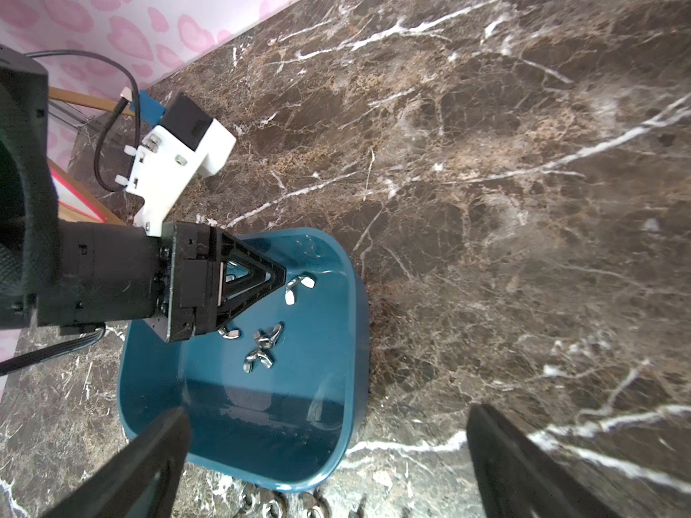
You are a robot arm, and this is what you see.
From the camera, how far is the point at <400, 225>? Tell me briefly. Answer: Seen from the camera, the point at <400, 225> lies at a depth of 263 millimeters.
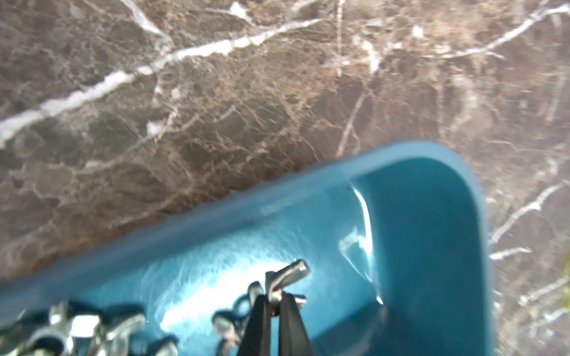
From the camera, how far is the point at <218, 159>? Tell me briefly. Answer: Seen from the camera, the point at <218, 159> lies at a depth of 120 millimeters.
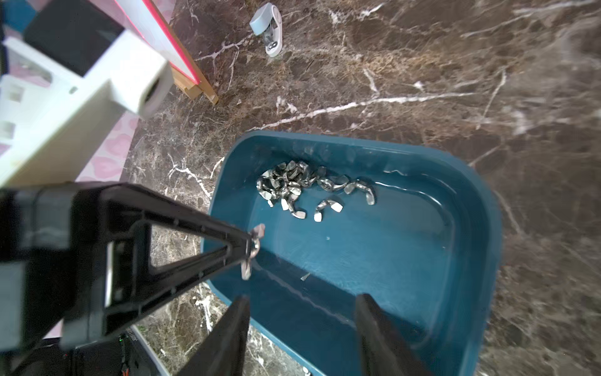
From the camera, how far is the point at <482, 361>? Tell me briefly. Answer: Seen from the camera, the point at <482, 361> lies at a depth of 157 millimeters.
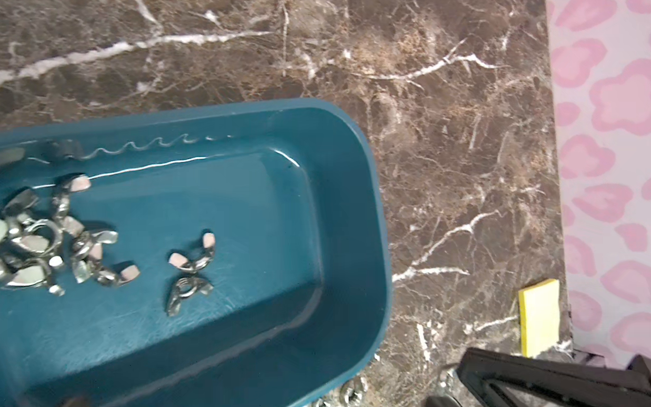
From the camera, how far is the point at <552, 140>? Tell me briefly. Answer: Seen from the camera, the point at <552, 140> lies at a depth of 535 millimeters.
